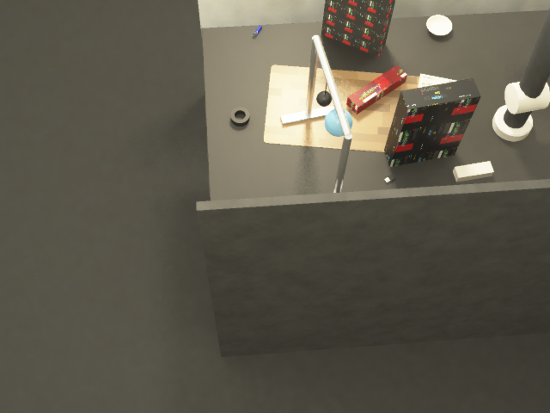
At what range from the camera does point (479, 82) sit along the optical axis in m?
2.25

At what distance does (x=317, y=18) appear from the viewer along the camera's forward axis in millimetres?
2595

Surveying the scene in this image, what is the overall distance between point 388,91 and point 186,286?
96.8cm

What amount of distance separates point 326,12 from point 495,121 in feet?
1.91

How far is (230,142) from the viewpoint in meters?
2.14

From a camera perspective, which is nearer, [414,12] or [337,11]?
[337,11]

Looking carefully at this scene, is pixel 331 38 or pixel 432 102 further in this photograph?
pixel 331 38

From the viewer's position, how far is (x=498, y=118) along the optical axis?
2151mm

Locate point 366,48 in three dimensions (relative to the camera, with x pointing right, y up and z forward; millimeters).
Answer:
(277, 477, 2277)

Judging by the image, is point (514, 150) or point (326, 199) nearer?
point (326, 199)

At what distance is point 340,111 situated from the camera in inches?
69.40

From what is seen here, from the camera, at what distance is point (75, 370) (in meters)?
2.47

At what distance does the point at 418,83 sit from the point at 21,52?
5.480 feet

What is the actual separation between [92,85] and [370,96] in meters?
1.29

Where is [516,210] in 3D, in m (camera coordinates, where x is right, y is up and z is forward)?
(0.527, -0.008, 1.641)

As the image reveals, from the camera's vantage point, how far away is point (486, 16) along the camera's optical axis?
2362mm

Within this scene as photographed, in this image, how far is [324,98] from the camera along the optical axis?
189.6 centimetres
